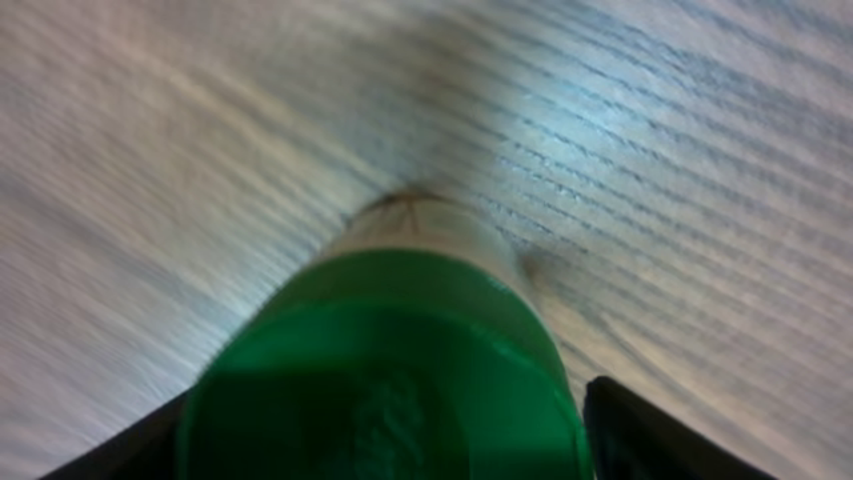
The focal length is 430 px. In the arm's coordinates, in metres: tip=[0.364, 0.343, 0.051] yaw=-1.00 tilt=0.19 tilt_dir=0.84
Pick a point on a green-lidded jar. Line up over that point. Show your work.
Green-lidded jar: pixel (387, 379)
Going straight down, the gripper lands at: (431, 301)
Error right in the image ~ -0.003 m
Error up in the image ~ 0.022 m (measured in the arm's xy plane; from this camera angle, the point appears below the landing spot)
Image right, in the arm's axes = (cos(yaw), sin(yaw)) = (cos(-1.00), sin(-1.00)) = (0.540, -0.841)
Image up, in the arm's axes = (-sin(yaw), cos(yaw)) = (0.841, 0.540)
Move = error right * image right + error up * image up = -0.003 * (0.540, -0.841) + 0.022 * (0.841, 0.540) = (0.017, 0.014) m
Goal = tip + move = (0.364, 0.343) + (0.017, 0.014) = (0.381, 0.357) m
Distance to move = sqrt(0.017**2 + 0.014**2) = 0.022 m
Already lined up (within 0.02 m)? 0.022 >= 0.02, so no
